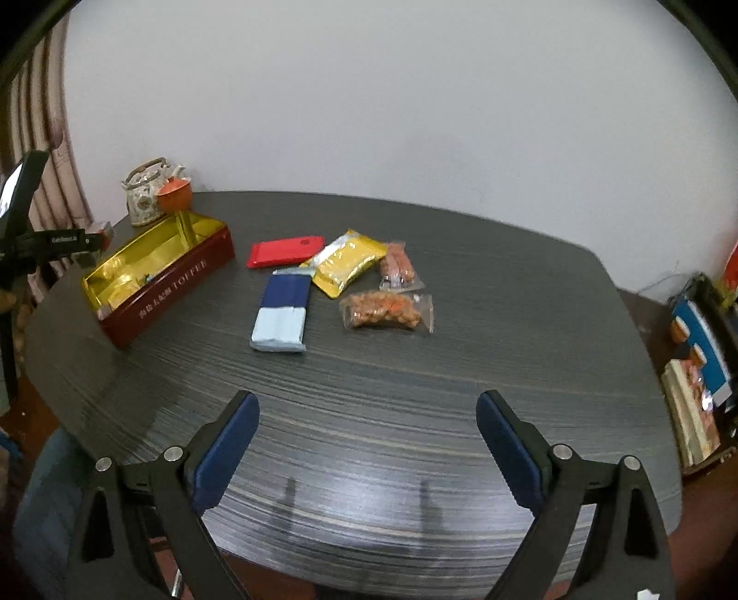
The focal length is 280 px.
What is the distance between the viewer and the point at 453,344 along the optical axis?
305 millimetres

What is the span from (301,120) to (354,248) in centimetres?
32.8

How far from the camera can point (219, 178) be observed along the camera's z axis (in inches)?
22.55

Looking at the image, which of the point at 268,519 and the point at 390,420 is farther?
the point at 390,420

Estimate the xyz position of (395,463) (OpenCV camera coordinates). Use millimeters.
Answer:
(22, 125, 214)

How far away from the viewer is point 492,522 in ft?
0.57

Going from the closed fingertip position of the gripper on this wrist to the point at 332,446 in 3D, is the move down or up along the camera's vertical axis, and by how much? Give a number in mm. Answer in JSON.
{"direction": "down", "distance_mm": 76}

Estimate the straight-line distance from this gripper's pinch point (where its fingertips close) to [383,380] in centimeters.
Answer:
14.4

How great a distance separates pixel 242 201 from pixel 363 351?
467 mm

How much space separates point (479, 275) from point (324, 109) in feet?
1.37

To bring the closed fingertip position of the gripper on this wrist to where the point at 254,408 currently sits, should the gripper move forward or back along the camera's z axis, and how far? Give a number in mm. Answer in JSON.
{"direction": "back", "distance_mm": 23}

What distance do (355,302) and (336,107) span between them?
0.40 m

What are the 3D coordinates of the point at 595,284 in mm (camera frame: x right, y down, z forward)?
(424, -53, 409)

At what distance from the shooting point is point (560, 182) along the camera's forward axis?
0.43 metres

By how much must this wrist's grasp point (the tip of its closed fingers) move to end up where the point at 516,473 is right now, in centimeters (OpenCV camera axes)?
(4.6, 1.5, -5.8)

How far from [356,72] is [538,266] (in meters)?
0.47

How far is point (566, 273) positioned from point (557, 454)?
0.48m

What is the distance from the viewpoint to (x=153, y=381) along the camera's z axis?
0.24 m

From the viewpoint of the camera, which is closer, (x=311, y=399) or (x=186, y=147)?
(x=311, y=399)

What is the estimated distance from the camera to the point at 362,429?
234mm

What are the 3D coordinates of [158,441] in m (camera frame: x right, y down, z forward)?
(-0.203, 0.124, 0.199)

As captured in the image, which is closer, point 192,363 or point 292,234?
point 192,363

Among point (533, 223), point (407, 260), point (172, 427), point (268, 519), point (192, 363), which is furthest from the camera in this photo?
point (533, 223)

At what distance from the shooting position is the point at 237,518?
6.55 inches

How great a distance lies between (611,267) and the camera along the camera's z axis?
1.679ft

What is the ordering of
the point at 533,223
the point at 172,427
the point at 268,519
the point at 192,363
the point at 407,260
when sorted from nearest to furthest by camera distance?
1. the point at 268,519
2. the point at 172,427
3. the point at 192,363
4. the point at 407,260
5. the point at 533,223

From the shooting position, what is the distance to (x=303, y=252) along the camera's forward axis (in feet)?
1.27
